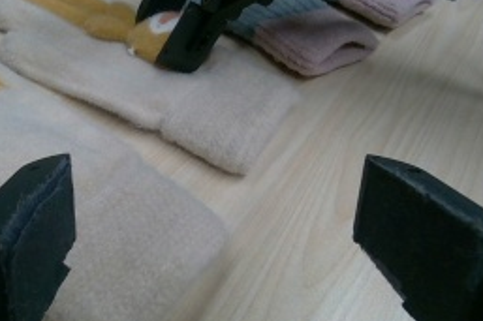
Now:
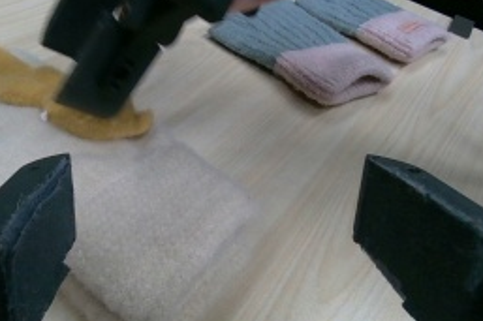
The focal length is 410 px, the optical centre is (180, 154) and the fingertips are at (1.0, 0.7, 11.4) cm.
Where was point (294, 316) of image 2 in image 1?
[278, 304]
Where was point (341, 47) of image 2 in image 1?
[322, 15]
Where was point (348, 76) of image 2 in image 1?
[331, 44]
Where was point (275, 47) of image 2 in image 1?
[253, 17]
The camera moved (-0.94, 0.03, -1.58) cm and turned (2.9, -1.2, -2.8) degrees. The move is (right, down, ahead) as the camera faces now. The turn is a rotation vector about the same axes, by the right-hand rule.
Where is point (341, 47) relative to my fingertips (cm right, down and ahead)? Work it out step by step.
Match in image 1: (322, 15)
Lens distortion: small
Without the rotation = (322, 15) rotated by (-2.9, 1.2, 2.8) degrees = (336, 44)
Parallax in x = 336 - 341 = -5 px, too small to triangulate
Depth ≈ 31.3 cm
Right of the camera = (x - centre x) · depth / focal length = (341 - 180) · 31.3 / 410 = 12.3 cm
Down from the camera = (y - centre y) · depth / focal length = (47 - 154) · 31.3 / 410 = -8.2 cm
Offset = (right, down, depth) - fingertips = (12.3, -8.2, 31.3) - (1.0, 0.7, 11.4) = (11.3, -8.9, 19.9) cm
Would closing now pinch that exact spot? no
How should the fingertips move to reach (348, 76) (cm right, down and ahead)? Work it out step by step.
Match in image 1: (331, 44)
Lens distortion: small
Without the rotation = (331, 44) rotated by (-2.9, 1.2, 2.8) degrees = (344, 73)
Parallax in x = 344 - 348 = -4 px, too small to triangulate
Depth ≈ 27.2 cm
Right of the camera = (x - centre x) · depth / focal length = (348 - 180) · 27.2 / 410 = 11.1 cm
Down from the camera = (y - centre y) · depth / focal length = (76 - 154) · 27.2 / 410 = -5.2 cm
Offset = (right, down, depth) - fingertips = (11.1, -5.2, 27.2) - (1.0, 0.7, 11.4) = (10.1, -5.9, 15.8) cm
Would closing now pinch that exact spot? no
